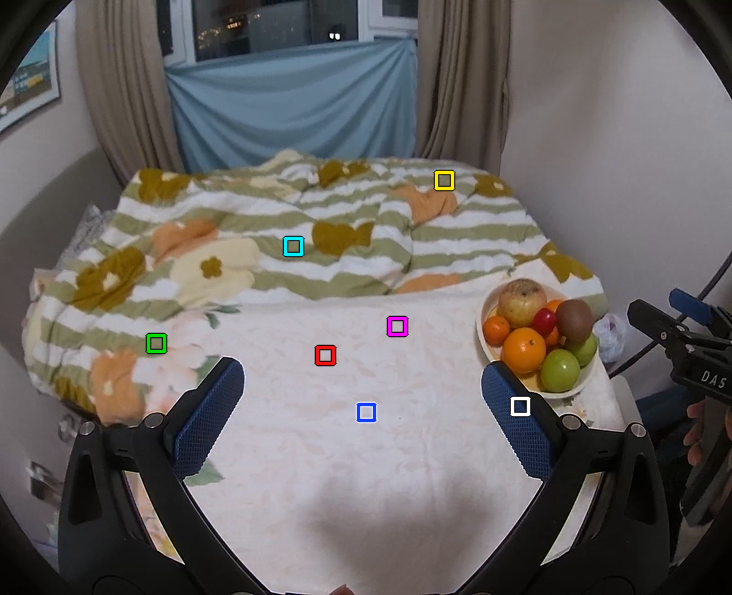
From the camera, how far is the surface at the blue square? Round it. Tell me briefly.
It's 29 cm away.
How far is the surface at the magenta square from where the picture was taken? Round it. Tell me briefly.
Its depth is about 37 cm.
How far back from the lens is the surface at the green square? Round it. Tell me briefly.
That's 54 cm.
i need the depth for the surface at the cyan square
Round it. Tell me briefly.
Its depth is about 75 cm.
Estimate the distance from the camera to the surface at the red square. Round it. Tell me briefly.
The depth is 35 cm.
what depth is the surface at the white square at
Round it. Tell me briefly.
8 cm or so.
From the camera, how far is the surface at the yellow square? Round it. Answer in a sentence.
The camera is 106 cm from the surface at the yellow square.
